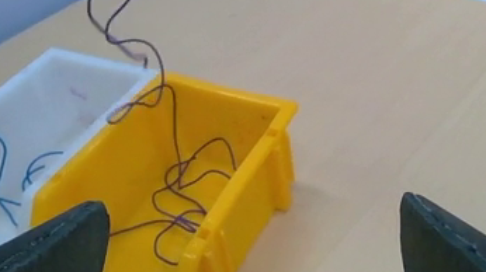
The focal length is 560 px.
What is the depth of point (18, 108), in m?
0.462
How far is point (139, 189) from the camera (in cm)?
42.0
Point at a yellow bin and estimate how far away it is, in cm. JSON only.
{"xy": [250, 121], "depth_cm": 40.2}
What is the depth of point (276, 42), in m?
0.584
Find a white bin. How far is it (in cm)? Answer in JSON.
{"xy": [51, 107], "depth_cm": 45.5}
